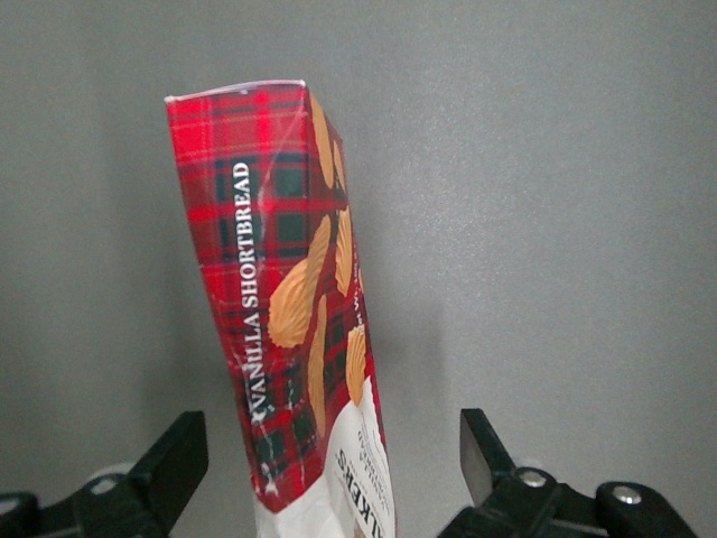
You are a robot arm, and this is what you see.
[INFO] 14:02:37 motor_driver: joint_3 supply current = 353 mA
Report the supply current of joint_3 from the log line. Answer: The joint_3 supply current is 353 mA.
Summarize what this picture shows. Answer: A red plaid package of vanilla shortbread stands between two black gripper fingers in front of a plain gray surface.
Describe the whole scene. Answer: A tall red tartan package of vanilla shortbread, printed with pictures of golden cookies, leans slightly against a plain gray background. Two black gripper fingers with silver screws reach in from the lower left and lower right corners.
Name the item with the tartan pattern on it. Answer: A vanilla shortbread package
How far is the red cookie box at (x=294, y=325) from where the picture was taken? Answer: 0.125 m, roughly.
